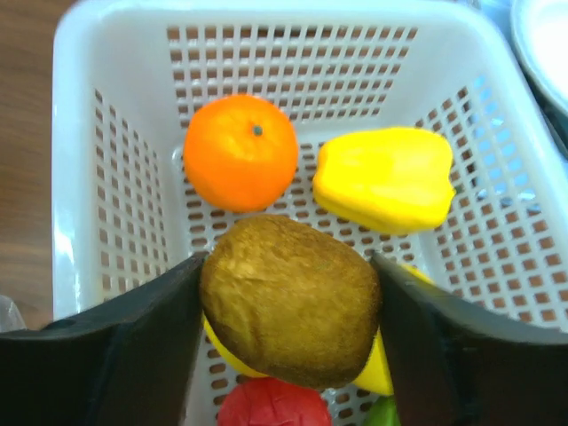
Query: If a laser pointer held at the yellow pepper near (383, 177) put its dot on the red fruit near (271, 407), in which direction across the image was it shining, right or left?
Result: Left
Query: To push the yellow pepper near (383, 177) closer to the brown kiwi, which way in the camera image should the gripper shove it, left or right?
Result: Left
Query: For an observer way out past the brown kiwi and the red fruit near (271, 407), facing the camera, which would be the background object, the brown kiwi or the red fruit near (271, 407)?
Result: The brown kiwi
